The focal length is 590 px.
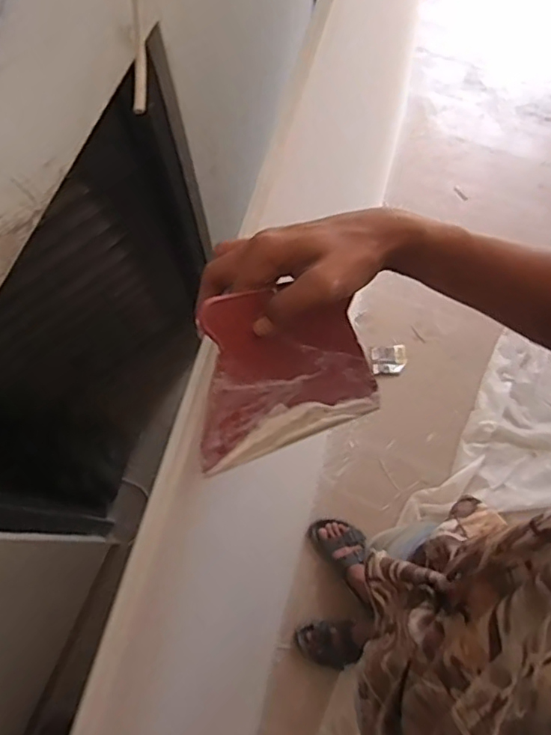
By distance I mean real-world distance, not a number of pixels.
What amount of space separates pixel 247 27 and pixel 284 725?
4.971 feet

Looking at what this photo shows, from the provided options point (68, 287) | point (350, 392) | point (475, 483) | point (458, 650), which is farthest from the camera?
point (475, 483)

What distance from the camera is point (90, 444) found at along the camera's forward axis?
1.413 m

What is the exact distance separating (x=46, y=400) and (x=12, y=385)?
0.085 metres

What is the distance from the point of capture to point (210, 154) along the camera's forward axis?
3.777ft

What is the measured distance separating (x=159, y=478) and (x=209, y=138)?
0.895m

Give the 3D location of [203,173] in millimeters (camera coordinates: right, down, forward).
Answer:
(-143, -384, 1160)

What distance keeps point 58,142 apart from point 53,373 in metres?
0.798

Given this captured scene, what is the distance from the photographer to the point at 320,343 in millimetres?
453

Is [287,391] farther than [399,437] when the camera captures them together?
No

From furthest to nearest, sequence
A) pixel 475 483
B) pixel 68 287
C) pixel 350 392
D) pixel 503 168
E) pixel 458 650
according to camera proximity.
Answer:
pixel 503 168 > pixel 475 483 > pixel 68 287 > pixel 350 392 > pixel 458 650

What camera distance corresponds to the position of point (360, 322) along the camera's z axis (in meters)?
1.700

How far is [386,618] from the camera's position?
0.685m

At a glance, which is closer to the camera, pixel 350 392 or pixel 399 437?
pixel 350 392

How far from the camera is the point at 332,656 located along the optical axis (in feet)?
4.674

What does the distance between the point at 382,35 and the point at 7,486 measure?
1507mm

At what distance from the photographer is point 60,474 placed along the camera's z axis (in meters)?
1.366

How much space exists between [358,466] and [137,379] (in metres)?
0.625

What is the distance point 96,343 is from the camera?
1.415m

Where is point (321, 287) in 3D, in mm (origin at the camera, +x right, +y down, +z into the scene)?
(30, -52, 380)

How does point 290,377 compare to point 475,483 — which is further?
point 475,483

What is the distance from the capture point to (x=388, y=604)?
2.257ft

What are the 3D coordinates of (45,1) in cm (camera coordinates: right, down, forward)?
(-22.5, -35.8, 57.3)
